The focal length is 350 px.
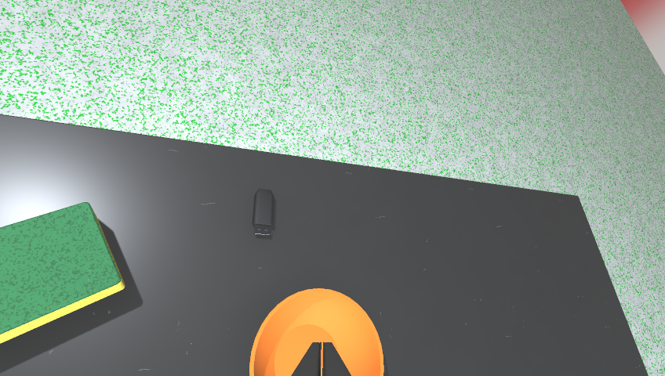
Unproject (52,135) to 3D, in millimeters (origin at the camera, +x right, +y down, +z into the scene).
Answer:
(-233, -43, 287)

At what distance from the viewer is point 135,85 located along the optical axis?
50.43 inches

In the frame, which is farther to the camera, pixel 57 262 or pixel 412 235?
pixel 412 235

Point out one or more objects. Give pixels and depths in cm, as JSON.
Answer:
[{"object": "sponge", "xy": [53, 268], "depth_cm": 22.5}, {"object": "plug", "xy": [263, 211], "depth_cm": 32.3}, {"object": "bowl", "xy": [316, 325], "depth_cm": 30.6}]

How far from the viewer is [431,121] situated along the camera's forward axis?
187.2cm

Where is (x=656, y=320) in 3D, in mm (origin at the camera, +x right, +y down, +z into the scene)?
(1831, 751, 1950)

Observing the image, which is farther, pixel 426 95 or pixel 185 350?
pixel 426 95

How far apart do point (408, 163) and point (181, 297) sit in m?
1.496

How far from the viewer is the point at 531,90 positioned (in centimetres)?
244.2

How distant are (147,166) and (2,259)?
119mm

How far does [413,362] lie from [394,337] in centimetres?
3.0

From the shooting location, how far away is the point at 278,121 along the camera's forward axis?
147.2cm

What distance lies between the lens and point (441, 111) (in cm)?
194.0

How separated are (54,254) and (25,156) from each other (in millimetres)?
102

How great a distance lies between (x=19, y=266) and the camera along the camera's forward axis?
0.219m

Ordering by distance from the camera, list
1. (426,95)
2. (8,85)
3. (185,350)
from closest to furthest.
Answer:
(185,350) < (8,85) < (426,95)

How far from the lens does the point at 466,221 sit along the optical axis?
1.431 feet

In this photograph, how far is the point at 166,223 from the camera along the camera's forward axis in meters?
0.295
